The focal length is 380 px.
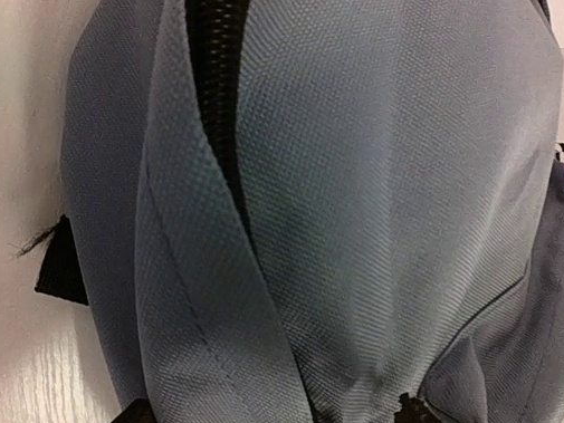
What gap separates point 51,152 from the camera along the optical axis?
0.111 m

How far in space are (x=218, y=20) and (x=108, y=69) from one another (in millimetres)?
44

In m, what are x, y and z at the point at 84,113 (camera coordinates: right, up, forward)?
(-0.058, 0.030, 0.100)

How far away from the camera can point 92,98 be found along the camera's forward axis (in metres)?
0.099

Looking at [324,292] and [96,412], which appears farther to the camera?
[96,412]

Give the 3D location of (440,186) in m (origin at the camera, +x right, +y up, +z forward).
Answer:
(0.054, 0.009, 0.121)

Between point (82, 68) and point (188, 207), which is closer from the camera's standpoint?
point (188, 207)

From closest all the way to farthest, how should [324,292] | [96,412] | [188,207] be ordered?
[188,207] < [324,292] < [96,412]

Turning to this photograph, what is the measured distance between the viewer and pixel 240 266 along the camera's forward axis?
8.0cm

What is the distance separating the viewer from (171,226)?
0.076 metres

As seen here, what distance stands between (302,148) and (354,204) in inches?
0.84

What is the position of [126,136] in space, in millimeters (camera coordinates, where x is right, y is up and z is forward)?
(-42, 20, 96)

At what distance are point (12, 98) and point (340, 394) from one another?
0.139 m

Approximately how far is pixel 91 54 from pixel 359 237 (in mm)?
95

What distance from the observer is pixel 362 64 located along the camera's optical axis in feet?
0.309

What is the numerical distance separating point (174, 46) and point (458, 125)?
98mm

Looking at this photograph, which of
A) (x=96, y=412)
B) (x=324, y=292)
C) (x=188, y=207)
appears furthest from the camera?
(x=96, y=412)

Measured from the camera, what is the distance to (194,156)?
7.3cm

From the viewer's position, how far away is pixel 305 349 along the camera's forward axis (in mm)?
98

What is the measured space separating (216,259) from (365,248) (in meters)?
0.044

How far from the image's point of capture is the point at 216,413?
3.38 inches

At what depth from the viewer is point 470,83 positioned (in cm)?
12.1
